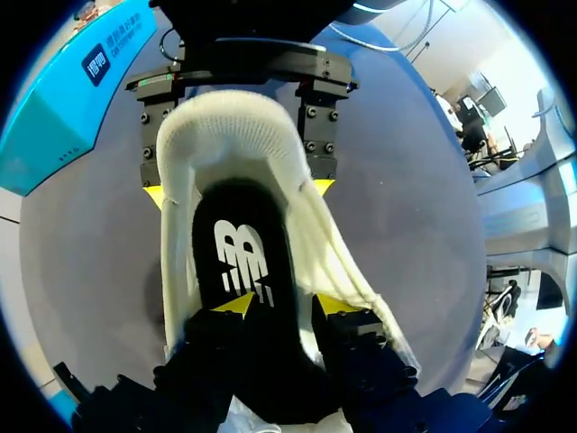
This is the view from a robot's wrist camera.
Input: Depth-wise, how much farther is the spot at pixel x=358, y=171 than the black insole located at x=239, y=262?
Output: 7.6 centimetres
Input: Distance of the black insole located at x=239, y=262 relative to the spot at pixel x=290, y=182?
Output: 6.0 centimetres
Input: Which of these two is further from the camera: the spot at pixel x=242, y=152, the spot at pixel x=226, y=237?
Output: the spot at pixel x=226, y=237
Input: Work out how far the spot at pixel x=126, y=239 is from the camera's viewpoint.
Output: 13.0 centimetres
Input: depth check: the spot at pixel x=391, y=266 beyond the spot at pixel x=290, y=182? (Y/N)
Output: Y
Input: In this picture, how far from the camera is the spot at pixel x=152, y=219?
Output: 13.8 centimetres
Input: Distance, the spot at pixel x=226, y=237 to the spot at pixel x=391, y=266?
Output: 16.4 centimetres
